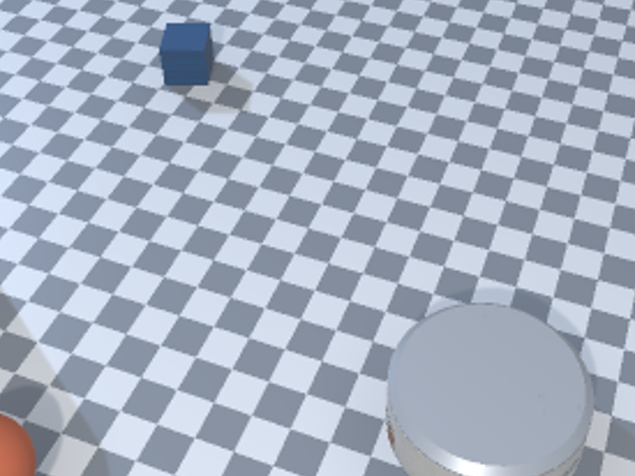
From where the picture was taken, the point at (x=546, y=352) is about 41.3 cm away.
Straight-line distance, the cube located at (x=188, y=54) to the can located at (x=488, y=407): 29.0 cm.
As far as I can tell, the cube located at (x=188, y=54) is 57.3 cm from the camera.
The actual distance between the point at (x=169, y=42) and the point at (x=488, y=451) is close to 31.8 cm.
